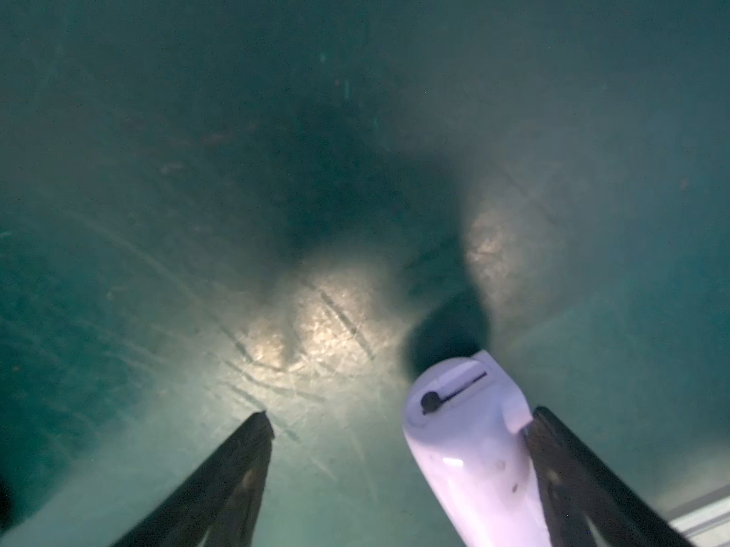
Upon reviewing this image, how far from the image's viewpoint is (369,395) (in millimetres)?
121

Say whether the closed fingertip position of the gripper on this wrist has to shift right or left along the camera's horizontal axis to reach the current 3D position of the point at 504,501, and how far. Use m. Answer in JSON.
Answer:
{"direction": "right", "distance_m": 0.032}

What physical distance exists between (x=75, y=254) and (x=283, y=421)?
84 mm

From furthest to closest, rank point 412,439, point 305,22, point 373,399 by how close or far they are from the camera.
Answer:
point 373,399, point 412,439, point 305,22

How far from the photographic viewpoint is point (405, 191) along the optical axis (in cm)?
9.1

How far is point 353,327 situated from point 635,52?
11.3 cm

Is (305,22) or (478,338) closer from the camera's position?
(305,22)

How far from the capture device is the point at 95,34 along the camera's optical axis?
0.249 feet

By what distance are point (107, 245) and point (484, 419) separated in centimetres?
11.9

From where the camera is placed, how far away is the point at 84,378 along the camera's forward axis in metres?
0.11

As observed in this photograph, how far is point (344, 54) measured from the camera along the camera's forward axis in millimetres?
77

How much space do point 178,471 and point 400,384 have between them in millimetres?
95

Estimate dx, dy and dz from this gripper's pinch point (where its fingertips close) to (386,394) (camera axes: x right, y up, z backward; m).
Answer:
(0.000, 0.003, -0.024)

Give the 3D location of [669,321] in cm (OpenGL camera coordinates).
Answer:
(11.9, -1.8, -11.1)

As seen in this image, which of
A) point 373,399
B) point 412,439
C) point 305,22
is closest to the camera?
point 305,22

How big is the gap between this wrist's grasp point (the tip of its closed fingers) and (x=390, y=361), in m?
0.02

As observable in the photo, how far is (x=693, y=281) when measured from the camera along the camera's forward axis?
0.10m

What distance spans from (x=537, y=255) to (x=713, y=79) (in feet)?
0.22

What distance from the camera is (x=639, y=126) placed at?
0.276ft

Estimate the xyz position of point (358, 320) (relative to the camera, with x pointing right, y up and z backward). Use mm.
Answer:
(-2, -15, -107)

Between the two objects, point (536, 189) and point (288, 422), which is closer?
point (536, 189)

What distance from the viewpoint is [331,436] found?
0.421ft

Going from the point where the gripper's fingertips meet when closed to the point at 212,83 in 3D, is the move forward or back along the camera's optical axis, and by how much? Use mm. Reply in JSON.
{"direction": "back", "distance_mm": 17}

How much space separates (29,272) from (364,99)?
10.9 centimetres

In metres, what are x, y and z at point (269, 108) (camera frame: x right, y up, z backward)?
(-0.025, 0.041, -0.082)

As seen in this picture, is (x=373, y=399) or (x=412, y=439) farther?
(x=373, y=399)

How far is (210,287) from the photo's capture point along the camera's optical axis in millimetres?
102
